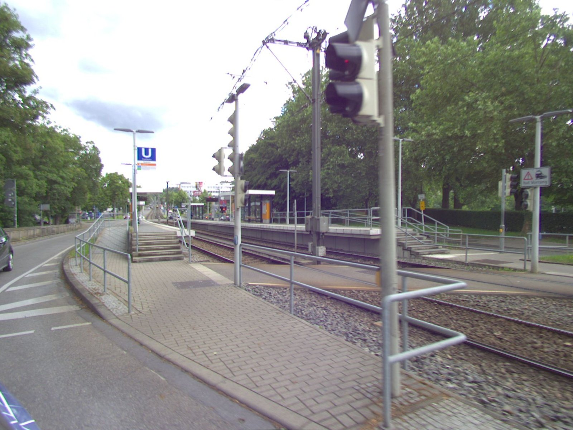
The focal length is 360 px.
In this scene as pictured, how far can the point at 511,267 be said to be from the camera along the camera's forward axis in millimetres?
10180

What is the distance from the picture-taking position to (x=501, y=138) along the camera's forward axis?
60.5 ft

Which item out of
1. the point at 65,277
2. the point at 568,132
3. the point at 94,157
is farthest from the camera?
the point at 94,157

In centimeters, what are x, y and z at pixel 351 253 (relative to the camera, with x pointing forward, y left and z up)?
(1470, -268, -154)

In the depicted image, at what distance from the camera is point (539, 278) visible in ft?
27.0

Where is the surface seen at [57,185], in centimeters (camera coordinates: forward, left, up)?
(4271, 2766, 341)

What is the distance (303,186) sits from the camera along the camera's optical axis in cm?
4524

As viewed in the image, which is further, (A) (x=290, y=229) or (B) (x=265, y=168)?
(B) (x=265, y=168)

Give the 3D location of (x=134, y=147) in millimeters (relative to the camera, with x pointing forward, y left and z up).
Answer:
(14027, 6019, 2597)

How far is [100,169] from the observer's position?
181ft

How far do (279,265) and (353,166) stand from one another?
3159 centimetres

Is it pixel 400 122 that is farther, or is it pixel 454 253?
pixel 454 253

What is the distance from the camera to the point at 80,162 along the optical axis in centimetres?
5306

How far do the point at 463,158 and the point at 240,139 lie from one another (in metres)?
16.0

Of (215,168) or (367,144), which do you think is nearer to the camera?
(215,168)

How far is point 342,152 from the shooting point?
39.7 m

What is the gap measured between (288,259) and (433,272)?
5.62 m

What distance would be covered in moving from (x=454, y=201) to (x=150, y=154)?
4480 centimetres

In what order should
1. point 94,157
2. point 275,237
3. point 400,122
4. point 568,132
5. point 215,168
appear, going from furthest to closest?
point 94,157 > point 275,237 > point 568,132 > point 215,168 > point 400,122

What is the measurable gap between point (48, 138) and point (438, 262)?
48285mm

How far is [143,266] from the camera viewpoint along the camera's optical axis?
10.8 m

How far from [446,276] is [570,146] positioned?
1835 cm

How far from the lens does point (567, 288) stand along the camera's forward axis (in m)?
7.16
